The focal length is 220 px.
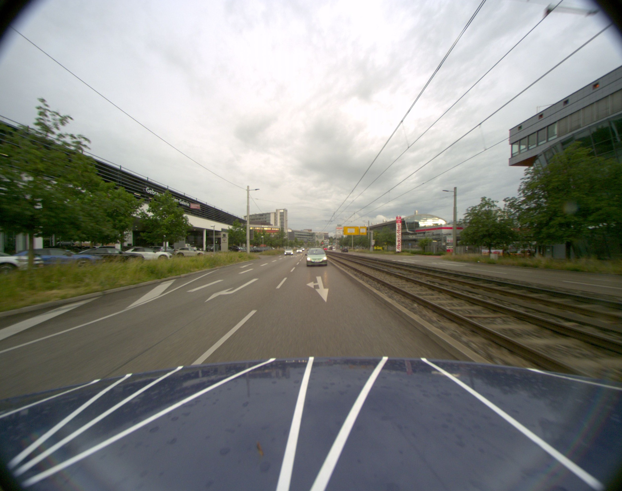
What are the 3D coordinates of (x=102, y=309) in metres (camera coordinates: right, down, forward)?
(-6.39, 1.87, 6.64)

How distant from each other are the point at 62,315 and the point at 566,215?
30.3 metres

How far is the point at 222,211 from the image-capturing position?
224 ft

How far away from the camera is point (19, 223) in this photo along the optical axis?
7251 millimetres

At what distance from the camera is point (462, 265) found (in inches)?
917

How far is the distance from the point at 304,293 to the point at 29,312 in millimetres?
7853

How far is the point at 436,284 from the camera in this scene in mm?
9322

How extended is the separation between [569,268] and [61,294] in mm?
29052

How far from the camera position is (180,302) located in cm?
725

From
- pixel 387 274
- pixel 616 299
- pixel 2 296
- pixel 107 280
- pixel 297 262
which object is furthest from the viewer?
pixel 297 262

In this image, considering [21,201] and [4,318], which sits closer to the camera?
[4,318]

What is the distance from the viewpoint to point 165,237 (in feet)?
91.5

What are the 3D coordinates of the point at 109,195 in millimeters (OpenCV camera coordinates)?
(-17159, -4423, 18446)

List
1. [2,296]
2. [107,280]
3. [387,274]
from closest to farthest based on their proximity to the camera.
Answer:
1. [2,296]
2. [107,280]
3. [387,274]

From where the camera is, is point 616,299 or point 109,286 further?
point 109,286

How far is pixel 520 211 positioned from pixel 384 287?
71.5 feet

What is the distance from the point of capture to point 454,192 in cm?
3468

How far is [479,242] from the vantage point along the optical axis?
2686 cm

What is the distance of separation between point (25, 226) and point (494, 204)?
3856 centimetres

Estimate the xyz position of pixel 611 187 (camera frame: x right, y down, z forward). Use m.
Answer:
(24.01, -4.87, 17.51)

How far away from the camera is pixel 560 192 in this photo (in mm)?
19425

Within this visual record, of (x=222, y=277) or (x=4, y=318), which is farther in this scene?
(x=222, y=277)

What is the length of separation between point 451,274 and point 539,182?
17.8 m
